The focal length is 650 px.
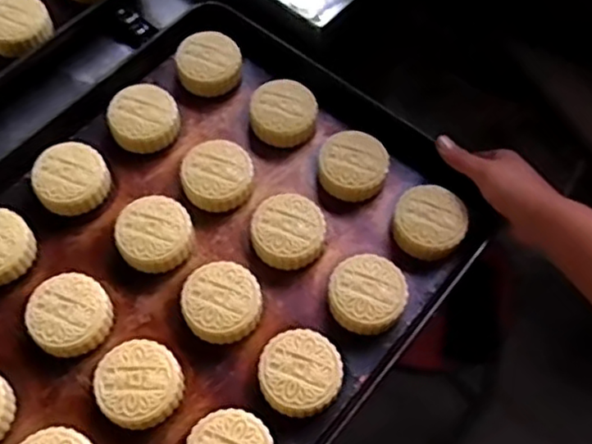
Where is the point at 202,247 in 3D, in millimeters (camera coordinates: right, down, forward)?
(-87, 24, 603)

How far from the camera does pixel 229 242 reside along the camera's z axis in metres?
0.605

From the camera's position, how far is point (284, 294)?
22.81 inches

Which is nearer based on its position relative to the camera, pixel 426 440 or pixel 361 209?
pixel 361 209

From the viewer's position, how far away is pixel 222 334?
1.774 ft

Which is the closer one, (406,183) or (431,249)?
(431,249)

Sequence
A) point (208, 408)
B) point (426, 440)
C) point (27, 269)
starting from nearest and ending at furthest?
point (208, 408), point (27, 269), point (426, 440)

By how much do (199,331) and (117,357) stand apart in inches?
2.69

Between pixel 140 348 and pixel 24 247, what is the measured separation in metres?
0.150

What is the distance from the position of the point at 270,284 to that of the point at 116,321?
136mm

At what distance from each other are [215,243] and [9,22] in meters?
0.313

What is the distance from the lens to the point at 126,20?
0.711 m

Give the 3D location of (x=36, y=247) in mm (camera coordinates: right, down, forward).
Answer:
(-233, 23, 589)

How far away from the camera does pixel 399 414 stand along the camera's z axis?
43.41 inches

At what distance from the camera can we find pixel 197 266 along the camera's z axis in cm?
58.5

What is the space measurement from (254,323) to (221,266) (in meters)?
0.056

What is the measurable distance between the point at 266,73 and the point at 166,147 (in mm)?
140

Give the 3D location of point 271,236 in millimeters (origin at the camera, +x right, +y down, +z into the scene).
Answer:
(-21, 13, 577)

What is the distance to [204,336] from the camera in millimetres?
544

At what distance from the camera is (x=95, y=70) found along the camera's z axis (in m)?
0.706

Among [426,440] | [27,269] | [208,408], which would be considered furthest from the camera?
[426,440]

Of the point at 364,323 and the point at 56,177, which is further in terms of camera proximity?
the point at 56,177

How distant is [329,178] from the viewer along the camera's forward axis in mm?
611
